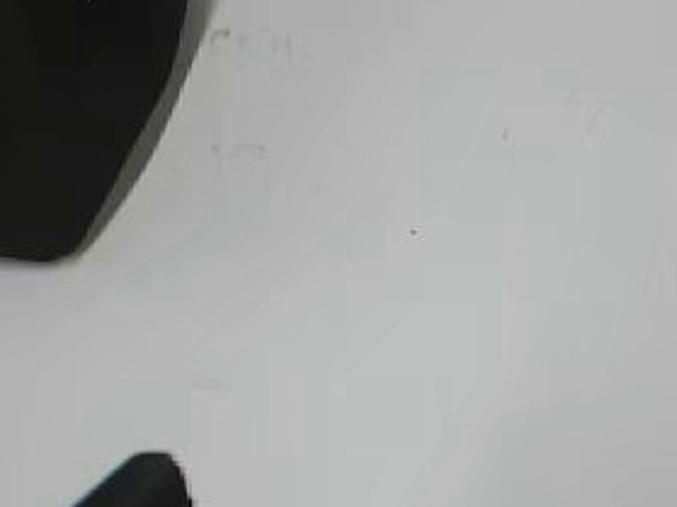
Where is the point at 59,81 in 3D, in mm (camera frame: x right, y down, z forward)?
(-85, -53, 388)

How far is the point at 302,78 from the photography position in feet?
1.44

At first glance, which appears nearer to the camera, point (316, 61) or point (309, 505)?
point (309, 505)

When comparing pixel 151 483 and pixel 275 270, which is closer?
pixel 151 483

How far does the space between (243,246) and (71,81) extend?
2.90 inches

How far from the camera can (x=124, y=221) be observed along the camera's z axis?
0.41 m

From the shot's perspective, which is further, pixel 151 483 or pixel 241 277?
pixel 241 277

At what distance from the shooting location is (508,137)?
41.7cm

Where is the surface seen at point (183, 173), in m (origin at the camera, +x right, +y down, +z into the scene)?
(-0.052, -0.027, 0.422)

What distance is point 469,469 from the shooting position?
35.3 cm

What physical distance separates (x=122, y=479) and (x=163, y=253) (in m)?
0.30

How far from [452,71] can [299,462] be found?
158 millimetres

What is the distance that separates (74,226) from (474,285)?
0.430 ft

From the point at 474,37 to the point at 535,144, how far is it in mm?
54

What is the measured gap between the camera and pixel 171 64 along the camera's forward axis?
0.44 meters

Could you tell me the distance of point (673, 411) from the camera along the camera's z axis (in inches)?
13.99

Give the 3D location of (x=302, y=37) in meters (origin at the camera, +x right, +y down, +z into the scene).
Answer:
(-0.013, -0.080, 0.450)

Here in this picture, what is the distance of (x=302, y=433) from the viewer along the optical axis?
0.37 metres

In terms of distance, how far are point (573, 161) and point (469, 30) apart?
0.07 meters

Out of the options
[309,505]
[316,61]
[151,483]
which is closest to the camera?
[151,483]

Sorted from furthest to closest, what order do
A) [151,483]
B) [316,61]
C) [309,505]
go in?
[316,61] > [309,505] > [151,483]

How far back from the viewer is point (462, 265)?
15.40 inches

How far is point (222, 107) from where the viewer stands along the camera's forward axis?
1.430 feet
